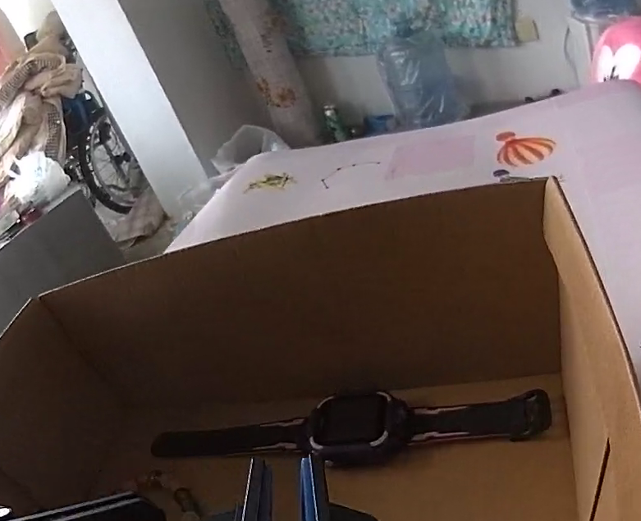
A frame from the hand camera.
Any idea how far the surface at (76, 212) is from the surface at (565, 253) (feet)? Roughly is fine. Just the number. 5
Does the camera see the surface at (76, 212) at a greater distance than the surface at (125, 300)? Yes
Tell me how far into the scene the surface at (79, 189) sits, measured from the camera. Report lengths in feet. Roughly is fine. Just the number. 5
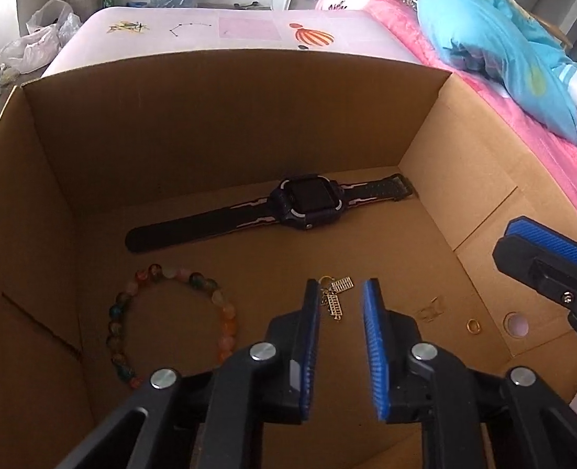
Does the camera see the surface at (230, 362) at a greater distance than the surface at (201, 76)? No
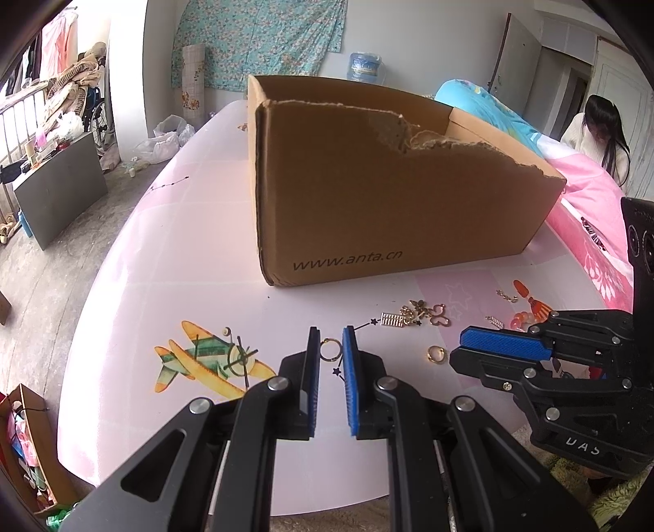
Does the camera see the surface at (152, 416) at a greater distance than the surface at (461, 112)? No
